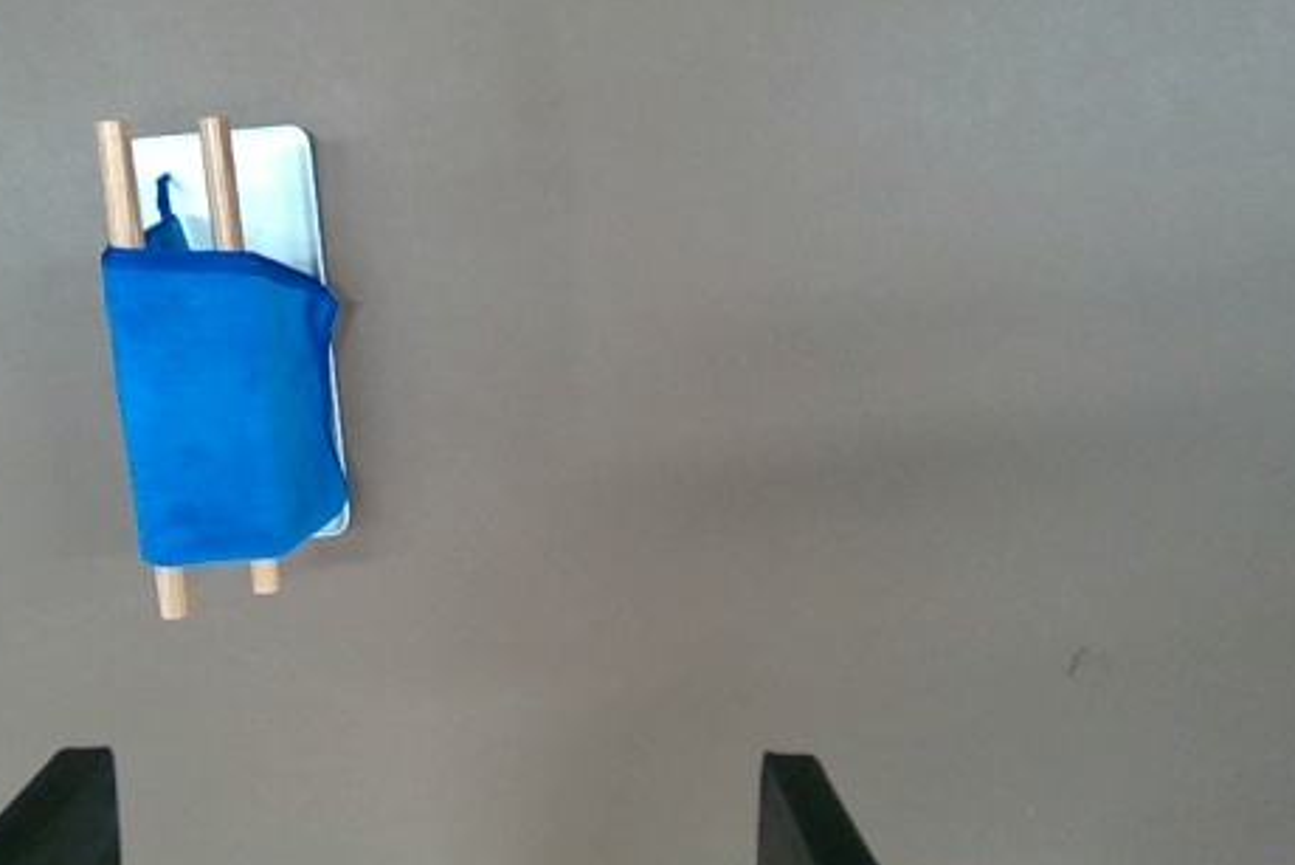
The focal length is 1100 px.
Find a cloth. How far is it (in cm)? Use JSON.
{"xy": [220, 336], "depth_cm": 52.8}
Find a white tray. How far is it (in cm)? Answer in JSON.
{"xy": [277, 170], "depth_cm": 62.5}
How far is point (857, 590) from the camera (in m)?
0.674
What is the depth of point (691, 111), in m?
0.629
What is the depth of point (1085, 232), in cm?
64.1
